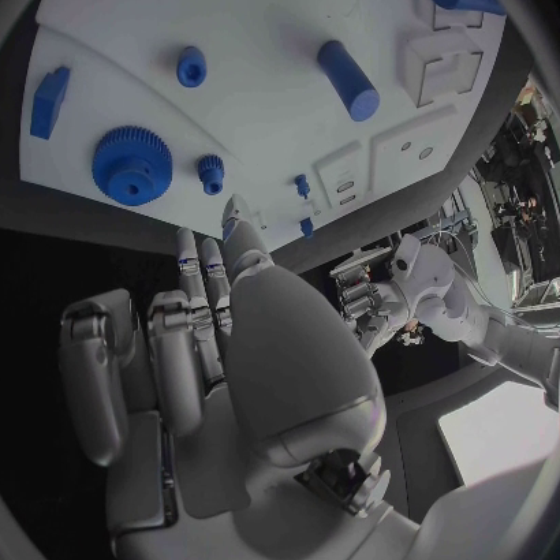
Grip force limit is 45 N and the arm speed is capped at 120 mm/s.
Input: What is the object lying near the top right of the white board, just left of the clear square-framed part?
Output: It is a blue cylindrical peg.
Input: I want to know how far the gear at column 131, row 165 is from the camera. Measure in inches. Leave out the unit.
Output: 3.2
Input: Which one is closer up, point column 138, row 161 or the small pinion at column 212, row 172?
Output: point column 138, row 161
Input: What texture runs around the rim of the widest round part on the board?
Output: Evenly spaced teeth
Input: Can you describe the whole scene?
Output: A grey robotic hand reaches towards a white board holding several blue parts of different shapes. Another robotic hand and arm are visible on the right, with a cluttered background beyond them.
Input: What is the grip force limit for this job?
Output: 45 N
